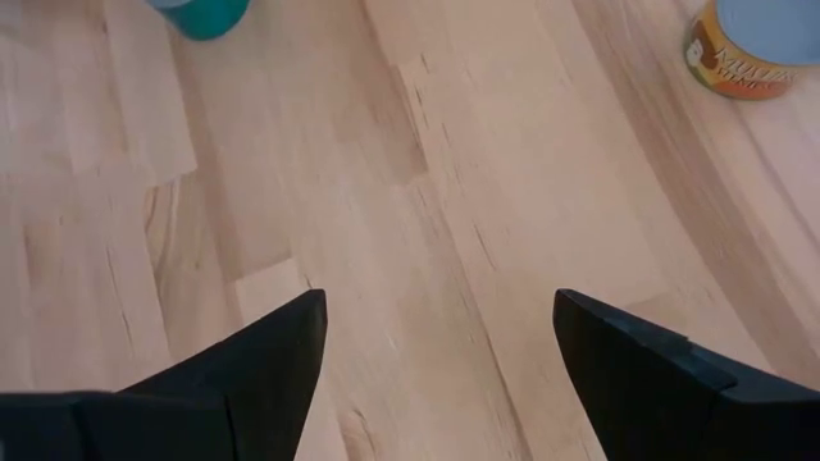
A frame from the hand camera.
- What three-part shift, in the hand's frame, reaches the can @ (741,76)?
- Right: 15.4 centimetres, up: 5.7 centimetres and forward: 12.2 centimetres
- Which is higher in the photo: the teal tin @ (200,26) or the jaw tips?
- The teal tin @ (200,26)
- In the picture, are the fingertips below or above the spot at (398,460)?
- Above
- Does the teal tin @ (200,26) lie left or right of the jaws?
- Left
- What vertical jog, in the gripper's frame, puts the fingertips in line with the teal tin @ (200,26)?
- Up: 8.9 centimetres
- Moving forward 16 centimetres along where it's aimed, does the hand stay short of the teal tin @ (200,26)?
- Yep
